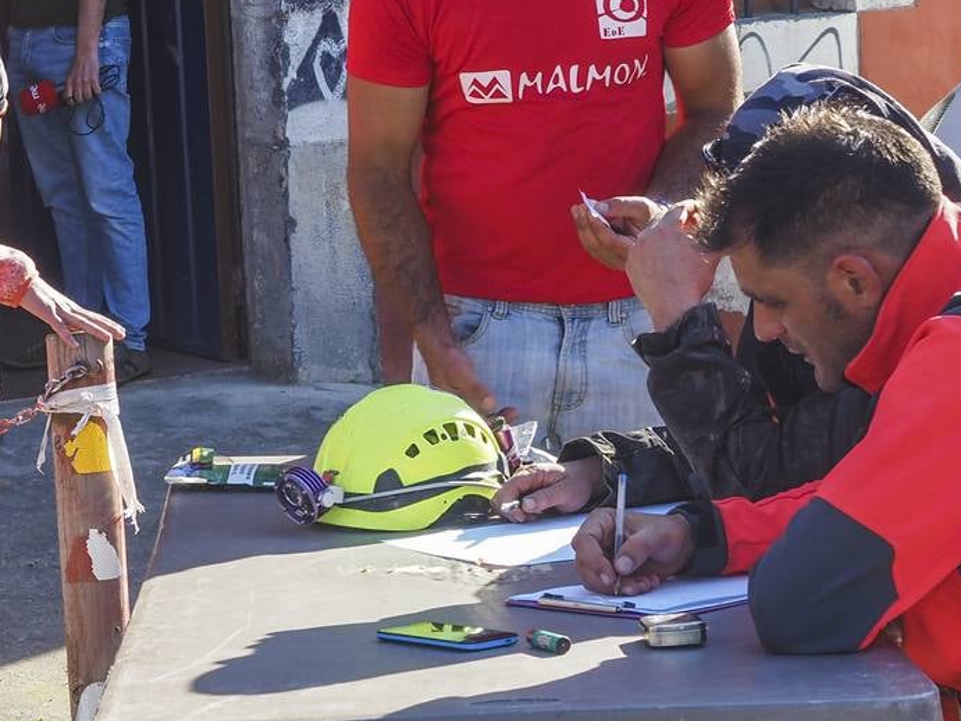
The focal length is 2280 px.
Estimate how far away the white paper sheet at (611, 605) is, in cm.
282.8
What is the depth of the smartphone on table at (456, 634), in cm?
267.4
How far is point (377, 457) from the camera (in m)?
3.285
